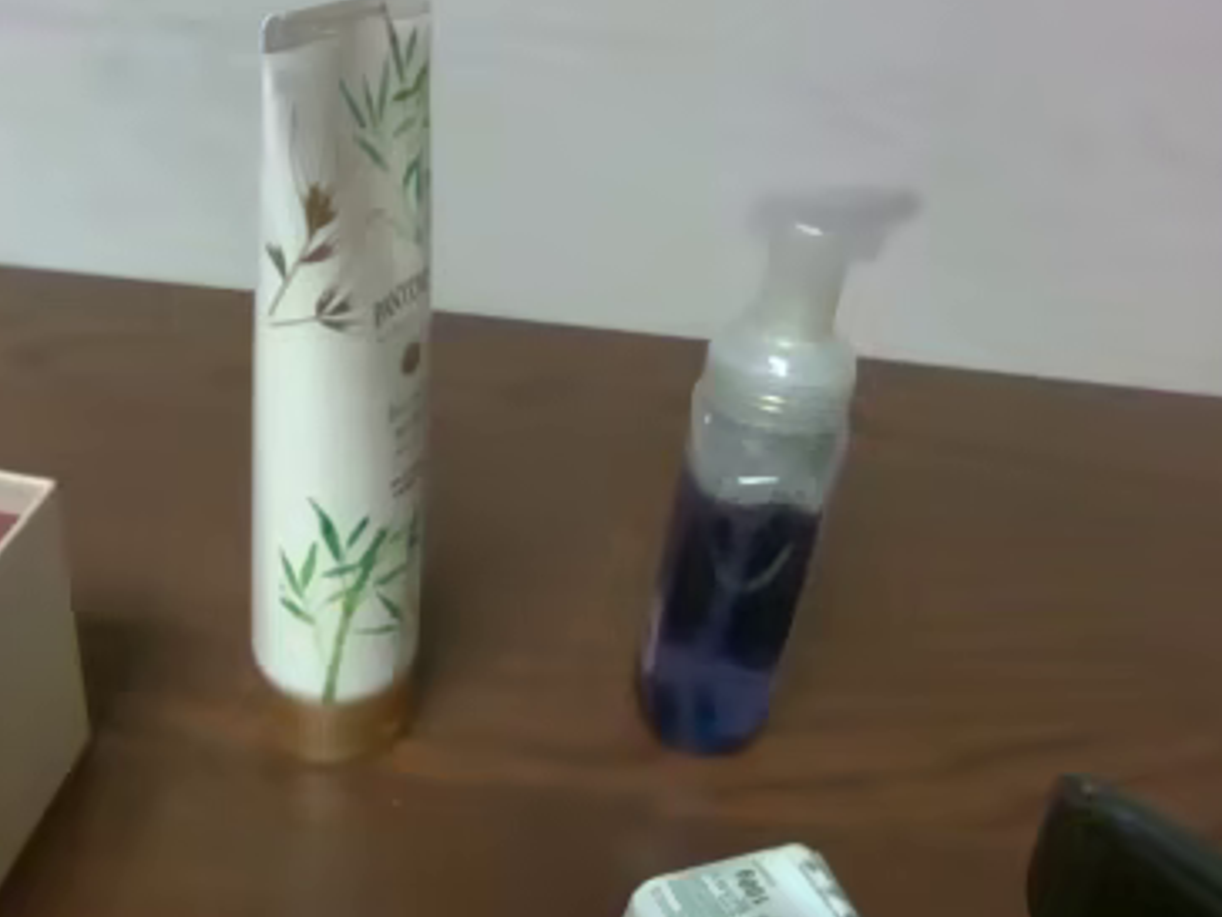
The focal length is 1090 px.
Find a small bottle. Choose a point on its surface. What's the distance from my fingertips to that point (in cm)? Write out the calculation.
Where the fingertips would meet: at (487, 858), depth ≈ 9.5 cm
Small bottle: at (780, 377), depth ≈ 29.4 cm
Forward = object depth − fingertip depth = 29.4 − 9.5 = 19.9 cm
Right of the fingertips ≈ 7.9 cm
Down from the fingertips ≈ -5.6 cm
Total distance = √(forward² + right² + down²) = √(19.9² + 7.9² + (-5.6)²) = 22.1 cm
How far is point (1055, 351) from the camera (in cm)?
60.4
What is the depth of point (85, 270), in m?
0.616
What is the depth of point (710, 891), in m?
0.261
